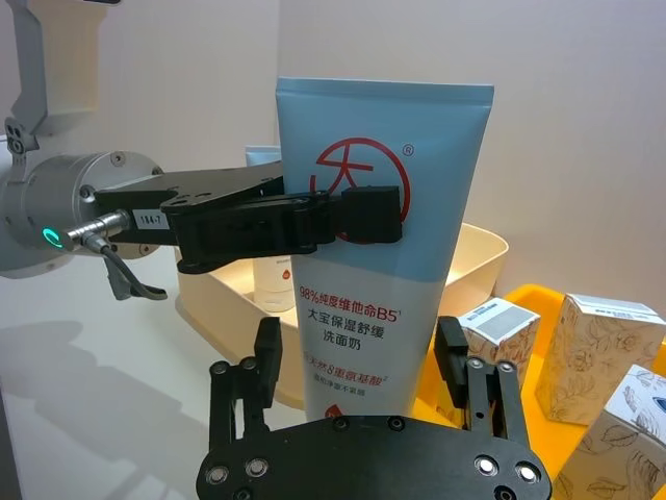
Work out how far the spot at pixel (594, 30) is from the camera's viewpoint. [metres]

0.395 m

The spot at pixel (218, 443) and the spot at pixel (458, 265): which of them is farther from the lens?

the spot at pixel (458, 265)

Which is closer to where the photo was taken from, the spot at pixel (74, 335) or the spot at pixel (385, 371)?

the spot at pixel (385, 371)

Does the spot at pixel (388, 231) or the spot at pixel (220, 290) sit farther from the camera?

the spot at pixel (220, 290)

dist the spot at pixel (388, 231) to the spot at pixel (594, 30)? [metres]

0.402 m

